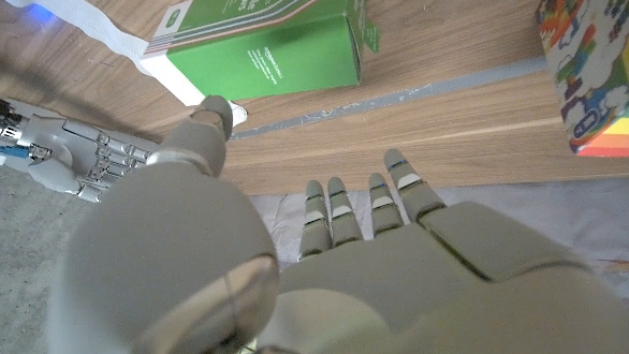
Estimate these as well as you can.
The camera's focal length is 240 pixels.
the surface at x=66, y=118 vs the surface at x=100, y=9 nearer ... the surface at x=100, y=9
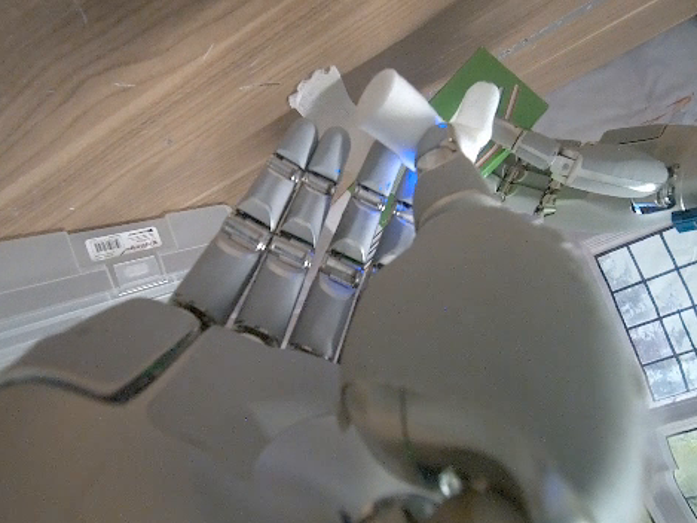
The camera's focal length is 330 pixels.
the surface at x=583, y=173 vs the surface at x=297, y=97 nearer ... the surface at x=583, y=173
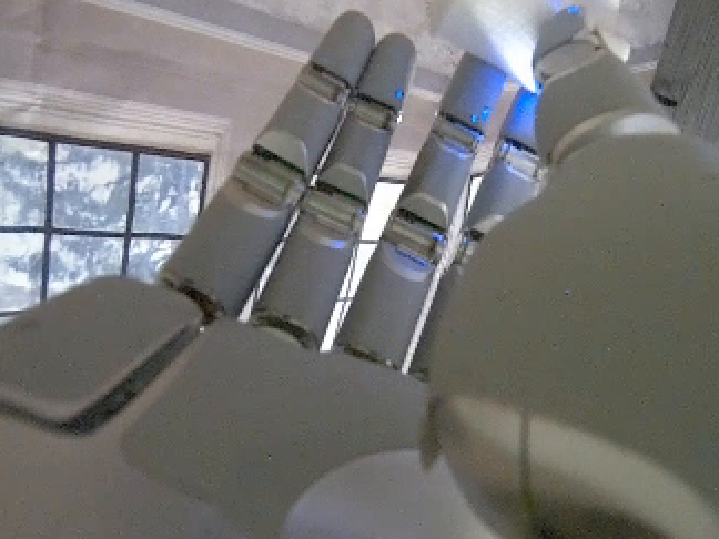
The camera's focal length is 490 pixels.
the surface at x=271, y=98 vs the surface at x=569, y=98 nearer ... the surface at x=569, y=98
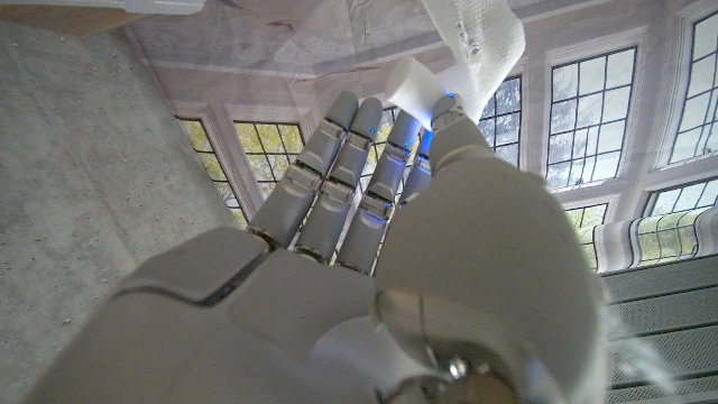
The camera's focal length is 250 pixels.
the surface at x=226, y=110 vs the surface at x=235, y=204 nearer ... the surface at x=226, y=110
